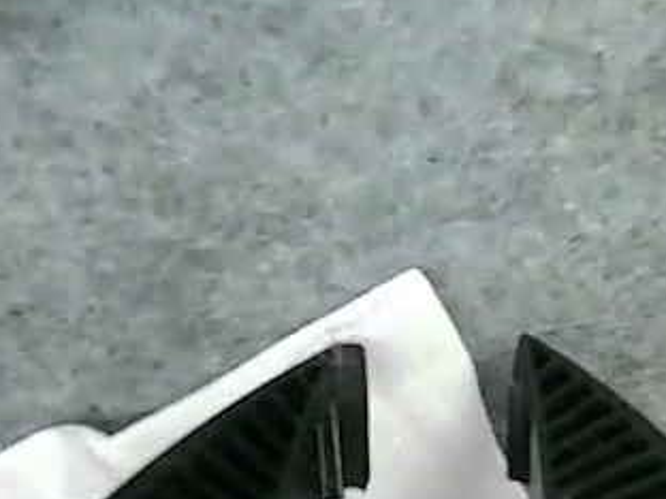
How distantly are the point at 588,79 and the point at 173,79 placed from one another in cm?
5.1

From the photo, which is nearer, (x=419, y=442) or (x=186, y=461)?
(x=186, y=461)

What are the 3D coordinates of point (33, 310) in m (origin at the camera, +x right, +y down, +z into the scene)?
(-0.038, 0.008, 0.127)

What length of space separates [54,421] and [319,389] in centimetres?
4.0

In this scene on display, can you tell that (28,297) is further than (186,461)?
Yes

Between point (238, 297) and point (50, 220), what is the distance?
25mm

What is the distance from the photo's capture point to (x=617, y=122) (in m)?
0.12

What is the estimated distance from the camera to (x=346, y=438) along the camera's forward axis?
0.12m

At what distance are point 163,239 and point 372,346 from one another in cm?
3.0

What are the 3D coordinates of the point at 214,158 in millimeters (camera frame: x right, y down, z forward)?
(-15, -11, 121)

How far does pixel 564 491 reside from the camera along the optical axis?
9.6 cm

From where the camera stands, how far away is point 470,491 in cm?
13.3

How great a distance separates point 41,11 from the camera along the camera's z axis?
4.46 inches

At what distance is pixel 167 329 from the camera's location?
0.13m

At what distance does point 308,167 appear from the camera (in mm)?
121

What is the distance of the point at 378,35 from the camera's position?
11.6cm

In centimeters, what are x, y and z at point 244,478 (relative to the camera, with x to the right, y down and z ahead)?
(-0.9, 2.4, 10.2)

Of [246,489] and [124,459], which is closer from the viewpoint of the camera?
[246,489]

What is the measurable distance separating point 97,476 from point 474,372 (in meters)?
0.05

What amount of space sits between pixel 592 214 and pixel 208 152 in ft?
0.16

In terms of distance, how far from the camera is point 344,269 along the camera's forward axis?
126 millimetres
